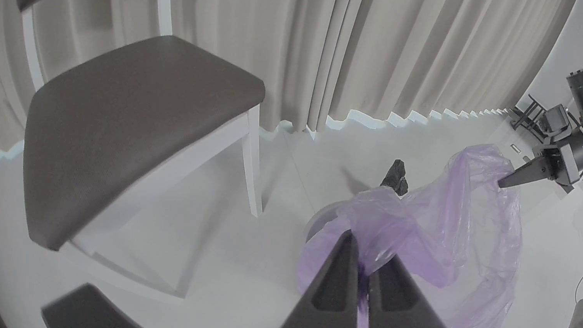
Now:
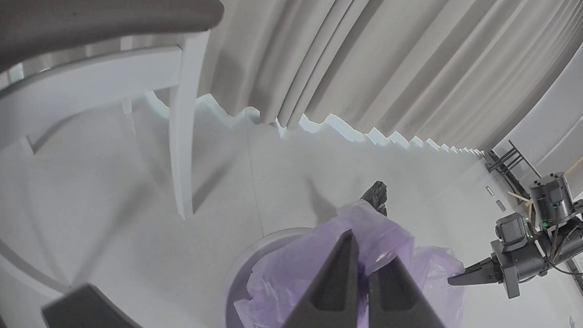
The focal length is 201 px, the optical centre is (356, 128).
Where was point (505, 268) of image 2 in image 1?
moved
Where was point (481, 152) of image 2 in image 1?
[504, 110]
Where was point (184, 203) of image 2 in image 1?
[257, 205]
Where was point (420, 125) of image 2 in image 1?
[434, 100]
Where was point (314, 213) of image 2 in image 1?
[351, 193]
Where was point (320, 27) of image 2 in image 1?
[323, 47]
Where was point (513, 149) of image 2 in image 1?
[534, 103]
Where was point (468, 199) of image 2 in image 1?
hidden
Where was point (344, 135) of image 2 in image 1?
[366, 125]
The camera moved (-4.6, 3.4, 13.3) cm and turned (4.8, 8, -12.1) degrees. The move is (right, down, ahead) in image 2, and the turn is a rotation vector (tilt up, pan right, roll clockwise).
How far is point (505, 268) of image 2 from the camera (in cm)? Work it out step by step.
Match in image 1: it moved, so can't triangulate
Depth by eye ≈ 18.6 cm
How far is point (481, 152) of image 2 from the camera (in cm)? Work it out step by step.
Match in image 1: (504, 110)
Lens distortion: too large to triangulate
Depth by eye ≈ 242.2 cm
